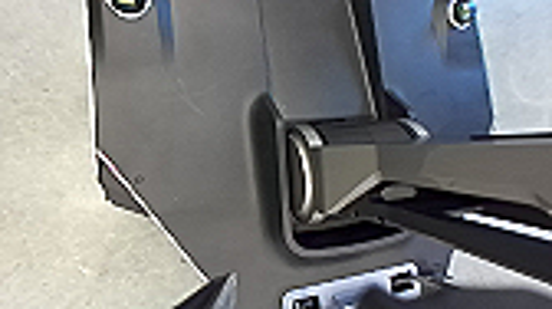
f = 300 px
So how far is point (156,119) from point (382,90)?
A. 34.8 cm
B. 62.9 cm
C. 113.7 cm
A

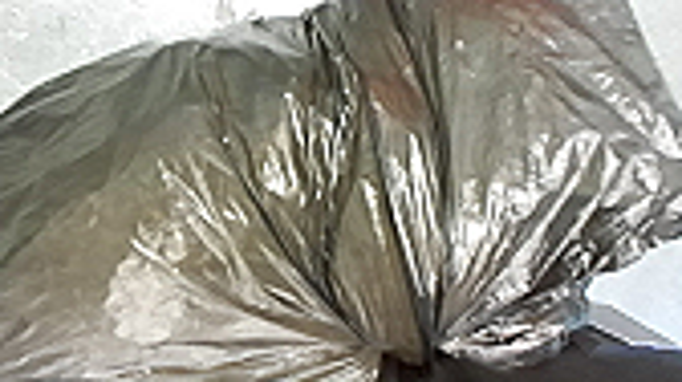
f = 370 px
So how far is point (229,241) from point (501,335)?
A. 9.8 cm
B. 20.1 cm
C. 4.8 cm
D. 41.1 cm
A

